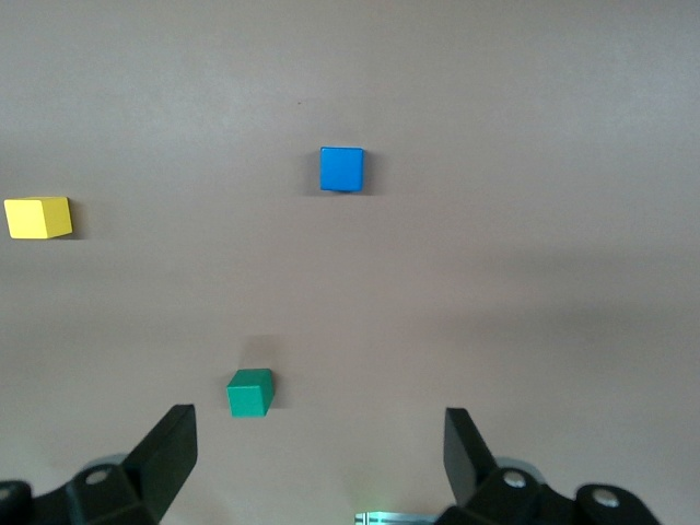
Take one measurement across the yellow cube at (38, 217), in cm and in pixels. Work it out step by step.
True span ≈ 5.3 cm
Edge pixels: (38, 197), (38, 238)
Apparent span = 238 - 197 = 41 px
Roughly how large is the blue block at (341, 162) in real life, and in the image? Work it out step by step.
True span ≈ 4.9 cm
Edge pixels: (340, 190), (342, 147)
Apparent span = √((342 - 340)² + (190 - 147)²) = 43 px
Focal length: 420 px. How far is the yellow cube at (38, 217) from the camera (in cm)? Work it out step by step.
Depth = focal length · true span / apparent span = 420 · 5.3 / 41 = 54.3 cm
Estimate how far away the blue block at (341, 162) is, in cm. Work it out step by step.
Depth = focal length · true span / apparent span = 420 · 4.9 / 43 = 47.9 cm
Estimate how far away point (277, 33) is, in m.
0.51
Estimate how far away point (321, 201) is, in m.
0.56
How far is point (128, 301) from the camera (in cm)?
60.8
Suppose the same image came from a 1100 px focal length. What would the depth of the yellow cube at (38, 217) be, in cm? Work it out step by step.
Depth = focal length · true span / apparent span = 1100 · 5.3 / 41 = 142.2 cm
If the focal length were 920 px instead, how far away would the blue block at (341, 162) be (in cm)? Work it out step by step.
Depth = focal length · true span / apparent span = 920 · 4.9 / 43 = 104.8 cm
